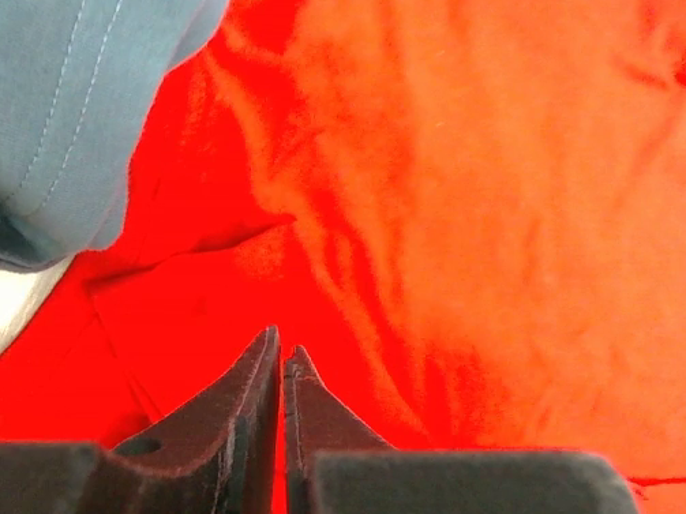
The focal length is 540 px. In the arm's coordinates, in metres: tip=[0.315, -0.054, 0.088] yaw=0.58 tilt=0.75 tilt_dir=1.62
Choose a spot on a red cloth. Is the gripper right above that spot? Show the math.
Red cloth: pixel (472, 175)
Where the gripper would land: (210, 299)
Error right in the picture: about 0.129 m
Error up in the picture: about 0.045 m
Picture right, in the arm's axes = (cos(yaw), sin(yaw)) = (cos(0.58), sin(0.58)) = (0.836, 0.548)
Picture up, in the arm's axes = (-sin(yaw), cos(yaw)) = (-0.548, 0.836)
Move = error right * picture right + error up * picture up = 0.129 * (0.836, 0.548) + 0.045 * (-0.548, 0.836) = (0.083, 0.108) m
Goal = tip + move = (0.315, -0.054) + (0.083, 0.108) = (0.398, 0.054) m
Length of the move = sqrt(0.083^2 + 0.108^2) = 0.136 m
Lined up (within 0.02 m)? 0.136 >= 0.02, so no
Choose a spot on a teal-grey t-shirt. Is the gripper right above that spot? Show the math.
Teal-grey t-shirt: pixel (37, 78)
Where the gripper would land: (210, 299)
Error right in the picture: about -0.053 m
Error up in the picture: about 0.068 m
Picture right, in the arm's axes = (cos(yaw), sin(yaw)) = (cos(0.58), sin(0.58)) = (0.836, 0.548)
Picture up, in the arm's axes = (-sin(yaw), cos(yaw)) = (-0.548, 0.836)
Move = error right * picture right + error up * picture up = -0.053 * (0.836, 0.548) + 0.068 * (-0.548, 0.836) = (-0.082, 0.028) m
Goal = tip + move = (0.315, -0.054) + (-0.082, 0.028) = (0.233, -0.026) m
Length of the move = sqrt((-0.082)^2 + 0.028^2) = 0.087 m
Lined up (within 0.02 m)? 0.087 >= 0.02, so no
